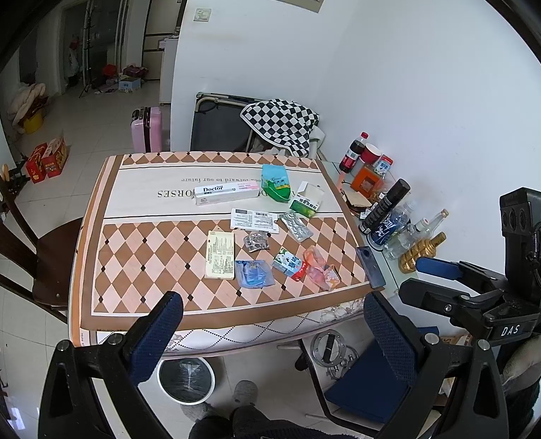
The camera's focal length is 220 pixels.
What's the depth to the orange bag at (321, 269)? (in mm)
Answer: 558 millimetres
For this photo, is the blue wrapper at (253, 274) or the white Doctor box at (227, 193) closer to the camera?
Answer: the blue wrapper
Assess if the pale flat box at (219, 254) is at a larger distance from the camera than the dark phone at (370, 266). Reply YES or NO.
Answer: NO
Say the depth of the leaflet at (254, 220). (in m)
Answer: 0.657 metres
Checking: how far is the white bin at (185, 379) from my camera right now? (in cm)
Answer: 77.1 centimetres
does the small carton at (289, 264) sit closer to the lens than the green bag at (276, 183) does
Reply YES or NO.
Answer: YES
